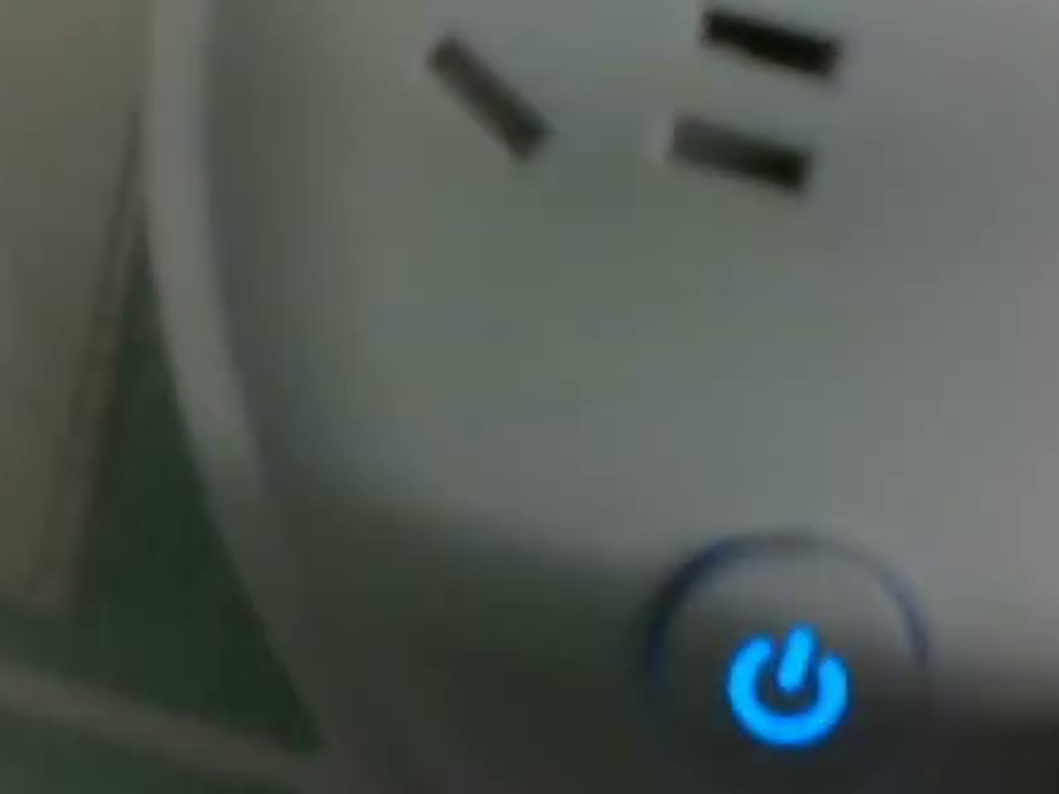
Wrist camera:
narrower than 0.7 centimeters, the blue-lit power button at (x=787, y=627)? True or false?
false
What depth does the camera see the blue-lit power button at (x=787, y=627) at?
14 centimeters
